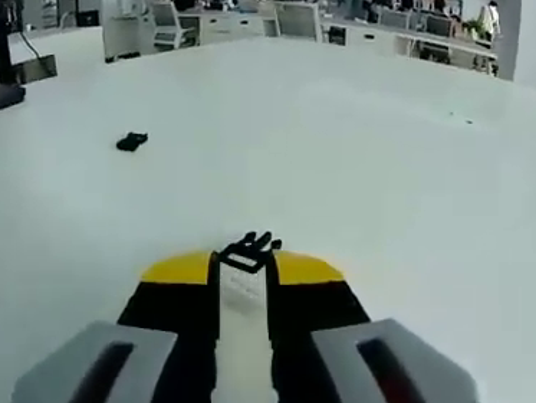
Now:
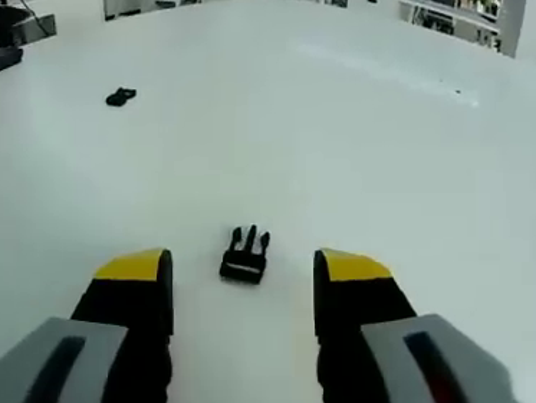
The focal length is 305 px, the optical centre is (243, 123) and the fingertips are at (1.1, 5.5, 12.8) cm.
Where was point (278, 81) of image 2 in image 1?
[286, 122]
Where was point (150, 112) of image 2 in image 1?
[160, 156]
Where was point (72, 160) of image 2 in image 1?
[81, 204]
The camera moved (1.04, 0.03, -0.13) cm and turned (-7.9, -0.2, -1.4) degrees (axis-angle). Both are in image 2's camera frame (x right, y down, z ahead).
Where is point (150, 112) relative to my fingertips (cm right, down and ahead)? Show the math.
Match in image 1: (160, 156)
Lens distortion: too large to triangulate
Depth ~ 26.7 cm
Right of the camera ~ -8.5 cm
Down from the camera ~ -1.0 cm
Offset = (right, down, depth) - fingertips = (-8.5, -1.0, 26.7) - (1.1, 5.5, 12.8) = (-9.6, -6.5, 13.9) cm
If I closed now, would that point be between the fingertips? no
